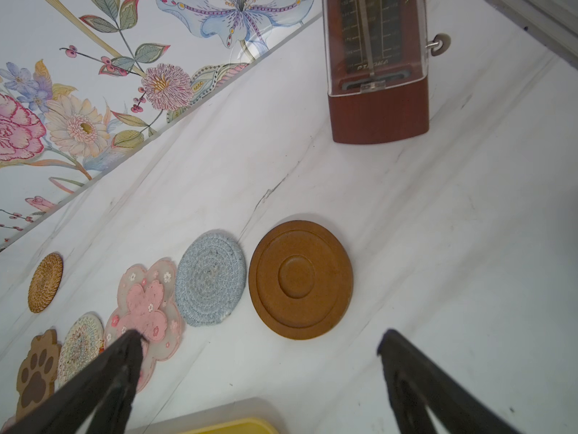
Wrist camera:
Between the metronome at [378, 75] and the spot at pixel [103, 131], the one lying at greater depth is the spot at pixel [103, 131].
The distance separating the metronome at [378, 75] and the spot at pixel [103, 131] is roughly 50.4 centimeters.
Depth-wise, of the spot at pixel [513, 80] and the spot at pixel [12, 158], the nearer is the spot at pixel [513, 80].
Along the camera's viewing axis, the spot at pixel [176, 21] is 34.0 centimeters out.
Between the spot at pixel [33, 293] and the spot at pixel [224, 115], the one that lies farther from the camera is the spot at pixel [33, 293].
Relative to the camera, the spot at pixel [123, 135] sits at a depth of 45.6 centimeters.
A string stretched from the spot at pixel [12, 158] to the spot at pixel [513, 80] would measure 77.9 centimeters.
